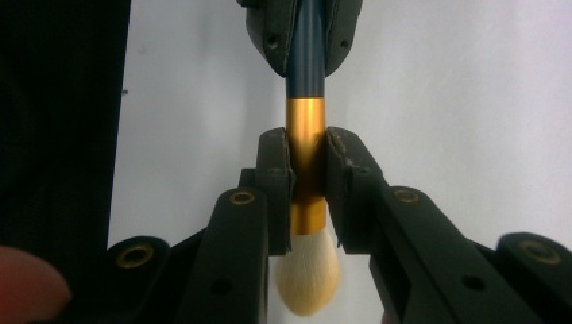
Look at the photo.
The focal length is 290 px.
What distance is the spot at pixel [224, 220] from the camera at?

Approximately 2.3 inches.

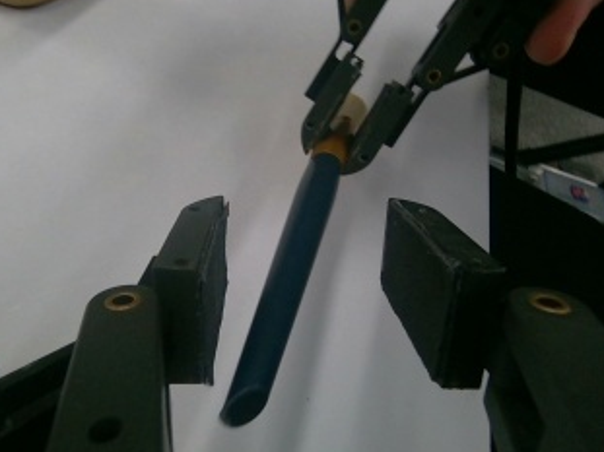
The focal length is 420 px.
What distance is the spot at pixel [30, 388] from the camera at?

Approximately 2.4 inches.

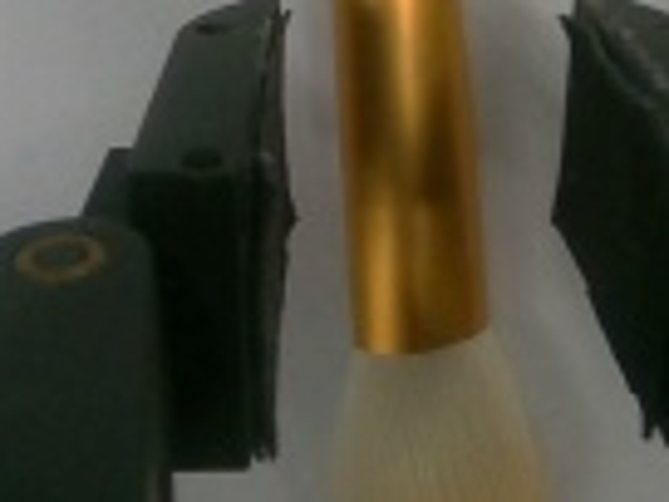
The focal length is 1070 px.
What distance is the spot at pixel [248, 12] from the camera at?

Approximately 4.0 inches.

